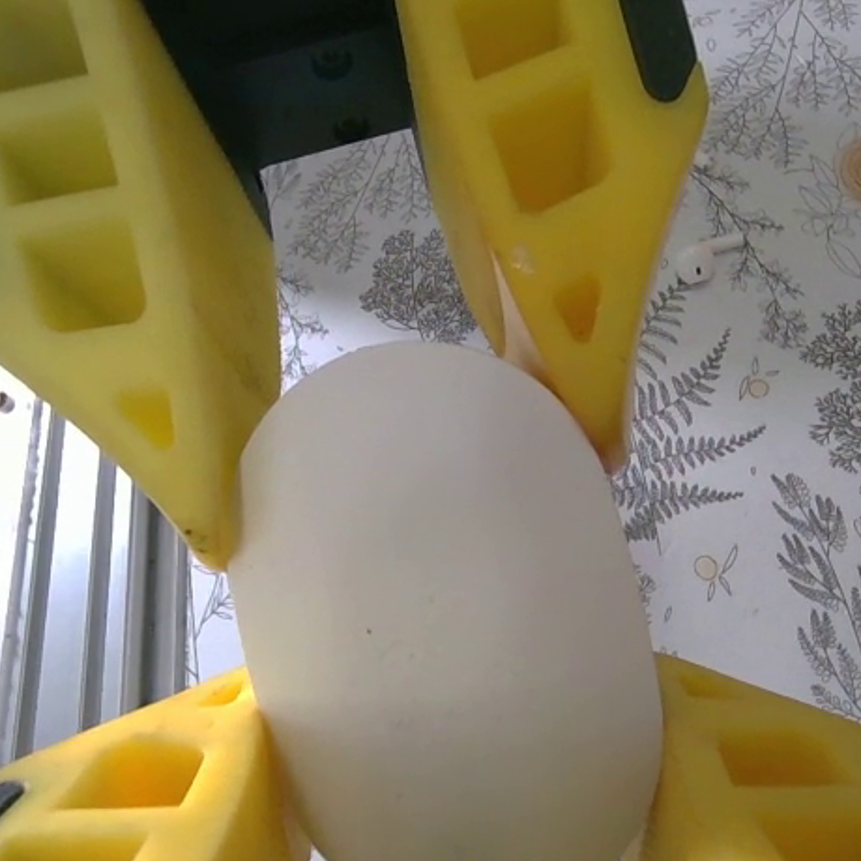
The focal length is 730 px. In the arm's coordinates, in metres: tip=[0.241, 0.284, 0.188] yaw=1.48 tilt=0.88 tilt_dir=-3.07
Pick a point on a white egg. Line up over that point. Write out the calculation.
White egg: at (444, 633)
Spot straight below the gripper: (462, 697)
Offset right in the image: about 0.004 m
Offset up in the image: about 0.003 m
Image right, in the arm's axes = (cos(yaw), sin(yaw)) = (cos(1.48), sin(1.48)) = (0.091, 0.996)
Image up, in the arm's axes = (-sin(yaw), cos(yaw)) = (-0.996, 0.091)
Move = offset right * image right + offset up * image up = 0.004 * (0.091, 0.996) + 0.003 * (-0.996, 0.091) = (-0.003, 0.004) m
Target = tip + move = (0.241, 0.284) + (-0.003, 0.004) = (0.238, 0.288) m
Length of the move = sqrt((-0.003)^2 + 0.004^2) = 0.005 m
Already lined up (within 0.02 m)? 0.005 < 0.02, so yes
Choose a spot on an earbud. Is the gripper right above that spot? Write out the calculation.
Earbud: at (695, 261)
Spot straight below the gripper: (462, 697)
Offset right in the image: about 0.071 m
Offset up in the image: about 0.179 m
Image right, in the arm's axes = (cos(yaw), sin(yaw)) = (cos(1.48), sin(1.48)) = (0.091, 0.996)
Image up, in the arm's axes = (-sin(yaw), cos(yaw)) = (-0.996, 0.091)
Move = offset right * image right + offset up * image up = 0.071 * (0.091, 0.996) + 0.179 * (-0.996, 0.091) = (-0.172, 0.087) m
Target = tip + move = (0.241, 0.284) + (-0.172, 0.087) = (0.069, 0.371) m
Length of the move = sqrt((-0.172)^2 + 0.087^2) = 0.193 m
Lined up (within 0.02 m)? 0.193 >= 0.02, so no
